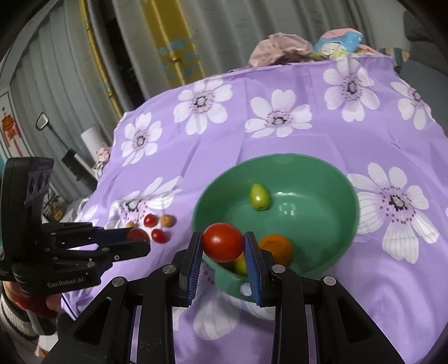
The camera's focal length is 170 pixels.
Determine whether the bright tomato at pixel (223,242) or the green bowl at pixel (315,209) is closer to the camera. The bright tomato.
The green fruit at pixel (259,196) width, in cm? Approx. 3.4 cm.
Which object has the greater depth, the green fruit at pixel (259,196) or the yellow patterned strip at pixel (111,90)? The yellow patterned strip.
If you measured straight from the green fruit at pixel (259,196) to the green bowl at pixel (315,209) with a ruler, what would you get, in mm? Approx. 94 mm.
